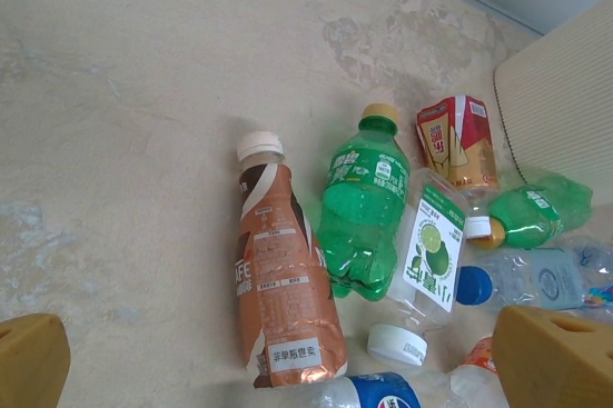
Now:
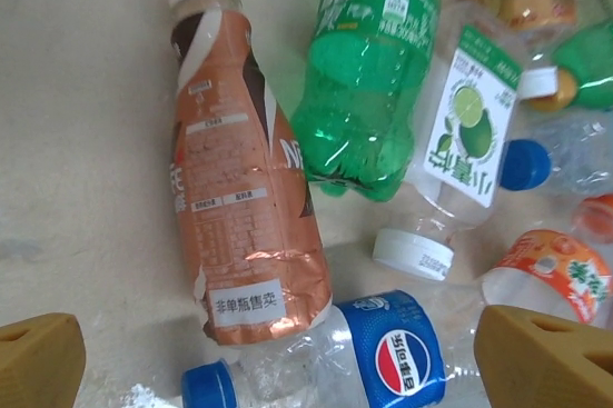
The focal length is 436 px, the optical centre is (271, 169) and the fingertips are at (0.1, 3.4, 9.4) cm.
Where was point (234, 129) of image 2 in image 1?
[287, 238]
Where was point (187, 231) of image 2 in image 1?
[249, 307]
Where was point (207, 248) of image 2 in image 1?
[268, 315]
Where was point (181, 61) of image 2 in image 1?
[248, 194]
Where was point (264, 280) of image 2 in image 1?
[307, 337]
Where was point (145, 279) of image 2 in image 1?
[206, 348]
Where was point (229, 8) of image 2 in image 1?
[280, 162]
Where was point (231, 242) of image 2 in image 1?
[286, 310]
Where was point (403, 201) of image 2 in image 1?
[389, 302]
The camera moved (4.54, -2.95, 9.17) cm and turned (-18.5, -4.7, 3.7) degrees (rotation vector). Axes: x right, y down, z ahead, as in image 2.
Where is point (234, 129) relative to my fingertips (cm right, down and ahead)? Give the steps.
In image 1: (287, 238)
Lens distortion: small
With the camera's turn undone = (287, 238) rotated by (18.5, 4.7, -3.7) degrees = (323, 94)
Parallax in x = 323 − 234 = 89 px
Pixels from centre = 323 − 271 = 52 px
Depth = (focal length × move right − pixels from centre × move ahead) ÷ parallax = (436 × 4.54 − 52 × 9.17) ÷ 89 = (1979.44 − 476.84) ÷ 89 = 1502.6 ÷ 89 = 16.9 cm
Right of the camera = (x − centre x) × depth ÷ focal length = (234 − 271) × 16.9 ÷ 436 = -1.4 cm
Down from the camera = (y − centre y) × depth ÷ focal length = (129 − 169) × 16.9 ÷ 436 = -1.6 cm
From the fingertips = (right, down, depth) − fingertips = (-1.4, -1.6, 16.9) − (0.1, 3.4, 9.4) = (-1.5, -5.0, 7.5) cm
Between the fingers? no
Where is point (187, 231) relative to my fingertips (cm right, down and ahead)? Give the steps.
In image 1: (249, 307)
Lens distortion: small
With the camera's turn undone = (249, 307) rotated by (18.5, 4.7, -3.7) degrees = (289, 162)
Parallax in x = 289 − 187 = 102 px
Pixels from centre = 289 − 271 = 18 px
Depth = (focal length × move right − pixels from centre × move ahead) ÷ parallax = (436 × 4.54 − 18 × 9.17) ÷ 102 = (1979.44 − 165.06) ÷ 102 = 1814.38 ÷ 102 = 17.8 cm
Right of the camera = (x − centre x) × depth ÷ focal length = (187 − 271) × 17.8 ÷ 436 = -3.4 cm
Down from the camera = (y − centre y) × depth ÷ focal length = (231 − 169) × 17.8 ÷ 436 = 2.5 cm
From the fingertips = (right, down, depth) − fingertips = (-3.4, 2.5, 17.8) − (0.1, 3.4, 9.4) = (-3.5, -0.9, 8.4) cm
Between the fingers? no
